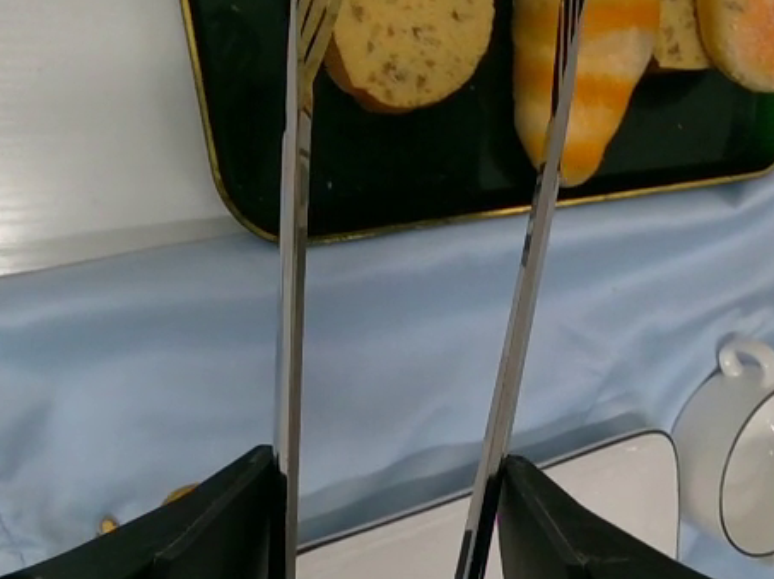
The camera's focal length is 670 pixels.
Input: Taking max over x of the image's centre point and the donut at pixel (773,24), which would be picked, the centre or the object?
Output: The object.
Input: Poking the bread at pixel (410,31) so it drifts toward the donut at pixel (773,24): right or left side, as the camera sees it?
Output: Left.
